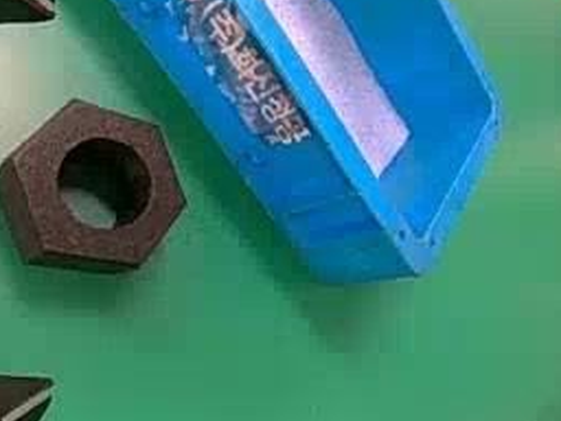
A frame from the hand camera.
Report the depth value at the spot at pixel (49,270).
Answer:
275 mm
Does this frame include the bin? Reply YES or NO.
Answer:
YES
